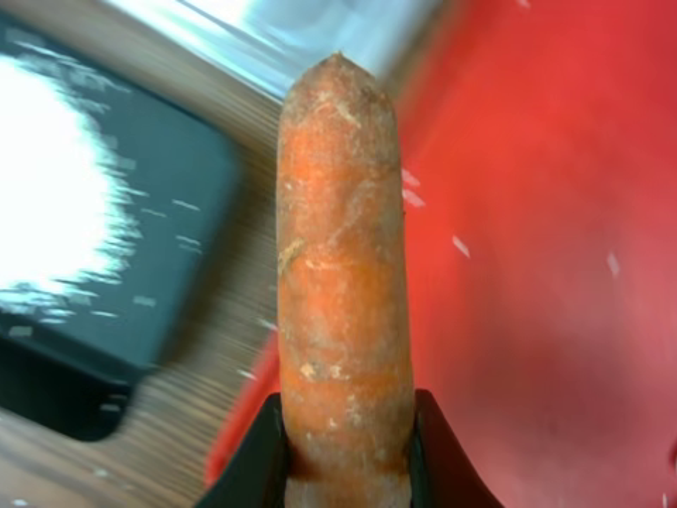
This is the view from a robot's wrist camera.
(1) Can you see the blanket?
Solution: no
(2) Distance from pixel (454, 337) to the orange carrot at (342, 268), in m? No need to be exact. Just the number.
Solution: 0.20
